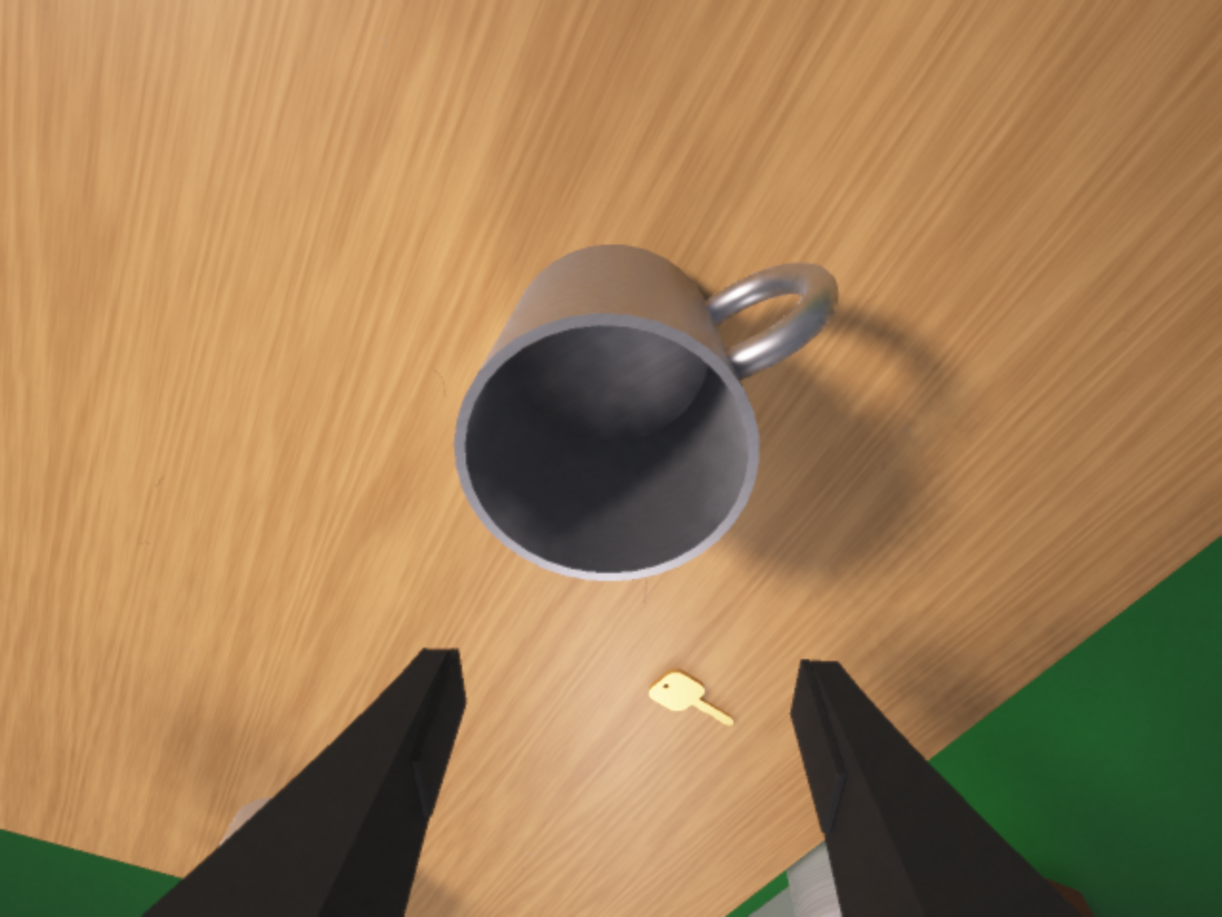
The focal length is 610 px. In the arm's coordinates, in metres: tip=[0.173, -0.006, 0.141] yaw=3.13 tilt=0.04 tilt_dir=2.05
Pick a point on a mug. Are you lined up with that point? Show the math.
Mug: pixel (623, 411)
Where the gripper would land: (626, 404)
Offset right in the picture ≈ -0.001 m
Offset up in the picture ≈ -0.004 m
Picture right, in the arm's axes = (cos(yaw), sin(yaw)) = (cos(3.13), sin(3.13)) = (-1.000, 0.012)
Picture up, in the arm's axes = (-sin(yaw), cos(yaw)) = (-0.012, -1.000)
Move = offset right × picture right + offset up × picture up = -0.001 × (-1.000, 0.012) + (-0.004) × (-0.012, -1.000) = (0.001, 0.004) m
New position = tip + move = (0.173, -0.006) + (0.001, 0.004) = (0.174, -0.002) m
Distance to move = √(0.001² + 0.004²) = 0.004 m
Lined up (within 0.02 m)? 0.004 < 0.02, so yes
